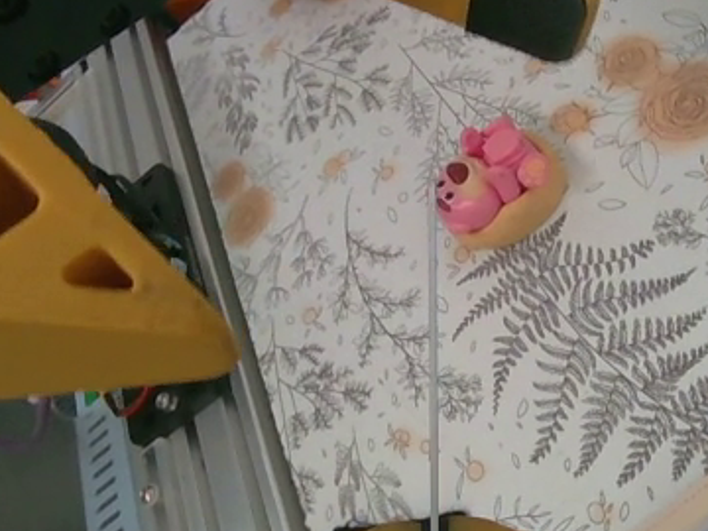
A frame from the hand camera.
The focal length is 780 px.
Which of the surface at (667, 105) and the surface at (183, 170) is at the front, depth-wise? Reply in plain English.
It looks like the surface at (667, 105) is nearer.
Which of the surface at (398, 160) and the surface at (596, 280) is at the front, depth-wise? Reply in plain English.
It looks like the surface at (596, 280) is nearer.
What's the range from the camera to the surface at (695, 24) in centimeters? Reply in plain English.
35.1 centimeters or so.
